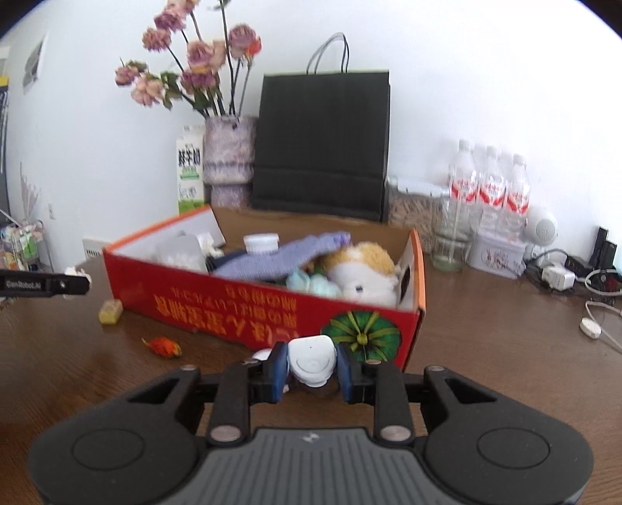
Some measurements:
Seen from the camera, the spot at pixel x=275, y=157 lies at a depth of 52.1 centimeters.
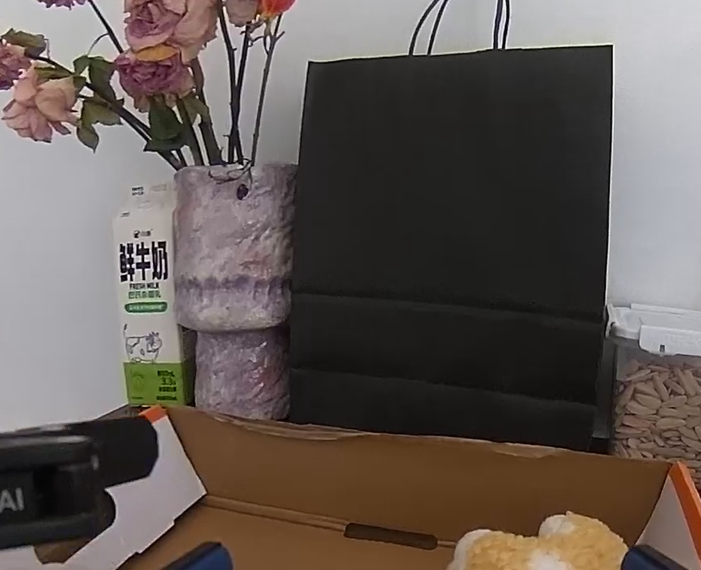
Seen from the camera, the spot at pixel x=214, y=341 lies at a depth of 54.7 centimeters.
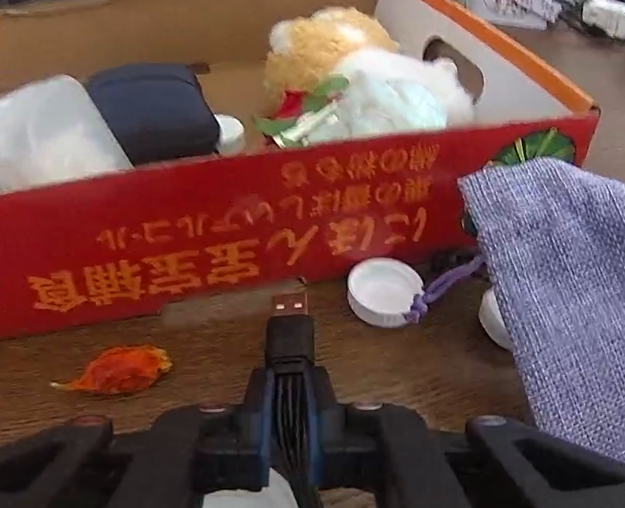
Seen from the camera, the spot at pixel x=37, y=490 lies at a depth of 6.7 centimeters.
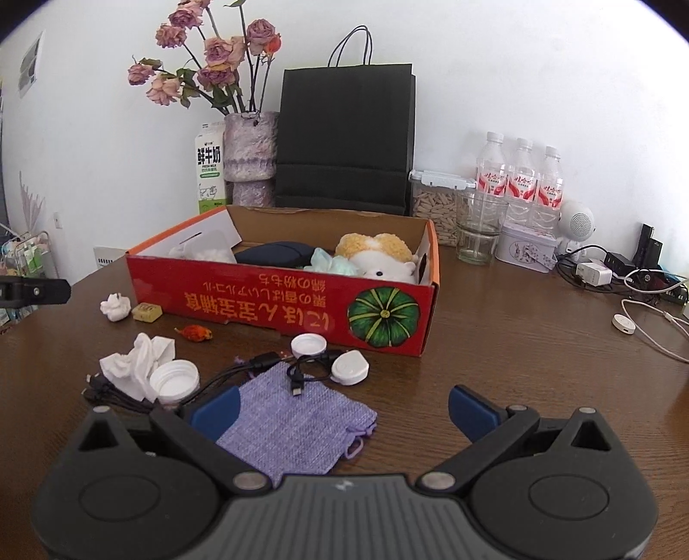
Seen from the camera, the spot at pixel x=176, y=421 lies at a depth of 7.4 centimeters.
